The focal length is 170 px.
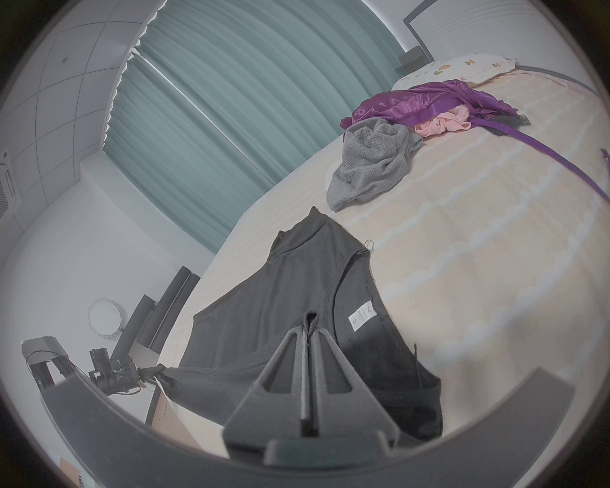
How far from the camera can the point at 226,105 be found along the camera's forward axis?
1.135 metres

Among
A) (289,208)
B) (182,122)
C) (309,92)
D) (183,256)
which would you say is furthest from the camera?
(183,256)

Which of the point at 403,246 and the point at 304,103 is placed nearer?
the point at 403,246

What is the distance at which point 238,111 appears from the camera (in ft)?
3.867

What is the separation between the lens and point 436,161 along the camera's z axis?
0.234m

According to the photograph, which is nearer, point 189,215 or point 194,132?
point 194,132

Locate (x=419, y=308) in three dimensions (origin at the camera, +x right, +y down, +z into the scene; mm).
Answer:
(109, 61, 134)

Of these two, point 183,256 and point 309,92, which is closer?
point 309,92

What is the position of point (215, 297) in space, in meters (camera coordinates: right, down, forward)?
(-0.307, 0.186, 0.518)

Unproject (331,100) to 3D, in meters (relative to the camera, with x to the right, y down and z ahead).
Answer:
(0.219, -1.155, 1.082)

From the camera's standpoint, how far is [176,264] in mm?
2070

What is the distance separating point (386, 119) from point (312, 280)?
1.161 feet

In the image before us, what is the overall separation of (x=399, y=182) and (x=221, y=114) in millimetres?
1706

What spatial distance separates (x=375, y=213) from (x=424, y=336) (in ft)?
0.659

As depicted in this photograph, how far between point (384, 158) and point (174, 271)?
8.993 ft

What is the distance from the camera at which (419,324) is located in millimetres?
124

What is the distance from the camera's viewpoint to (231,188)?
1.731 metres

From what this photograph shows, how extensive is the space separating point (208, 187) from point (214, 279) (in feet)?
5.069

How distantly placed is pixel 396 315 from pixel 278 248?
12.18 inches

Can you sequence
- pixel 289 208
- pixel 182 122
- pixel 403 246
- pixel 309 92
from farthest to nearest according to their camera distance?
pixel 182 122 > pixel 309 92 > pixel 289 208 > pixel 403 246

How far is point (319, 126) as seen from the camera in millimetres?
1226

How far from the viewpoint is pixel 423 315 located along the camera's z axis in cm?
12.6

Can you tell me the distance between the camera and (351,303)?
0.187 meters
